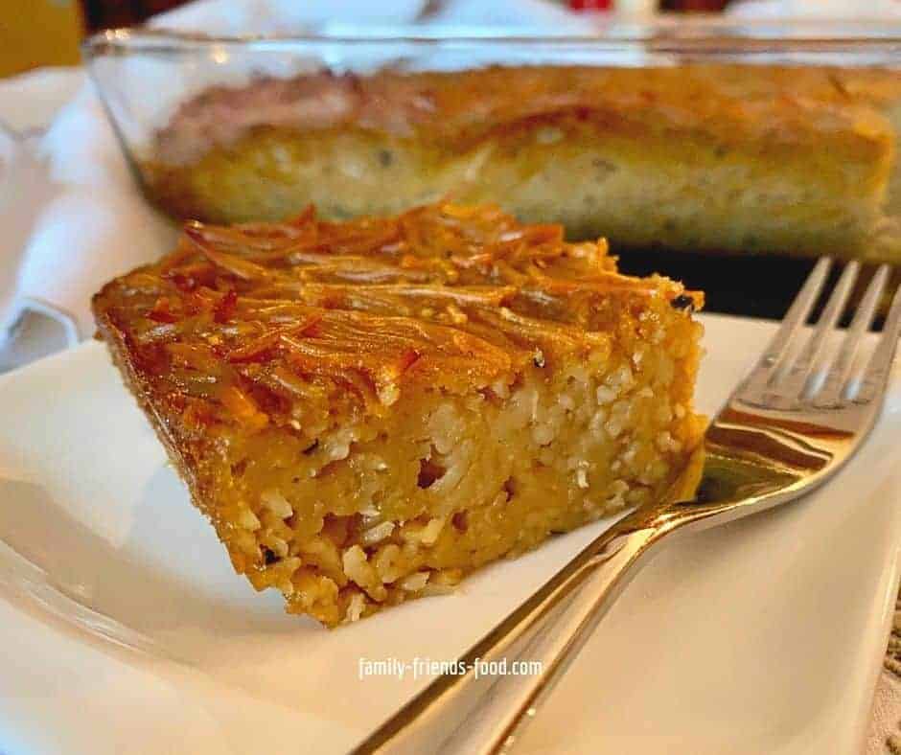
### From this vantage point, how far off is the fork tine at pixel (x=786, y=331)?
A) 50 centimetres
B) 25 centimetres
B) 25 centimetres

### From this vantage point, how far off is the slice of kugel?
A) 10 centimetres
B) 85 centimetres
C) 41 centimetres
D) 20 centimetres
D) 20 centimetres

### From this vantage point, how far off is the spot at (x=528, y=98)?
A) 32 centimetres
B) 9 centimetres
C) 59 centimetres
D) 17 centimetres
A) 32 centimetres

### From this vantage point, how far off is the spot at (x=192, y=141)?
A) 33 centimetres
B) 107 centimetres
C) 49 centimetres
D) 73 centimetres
A) 33 centimetres

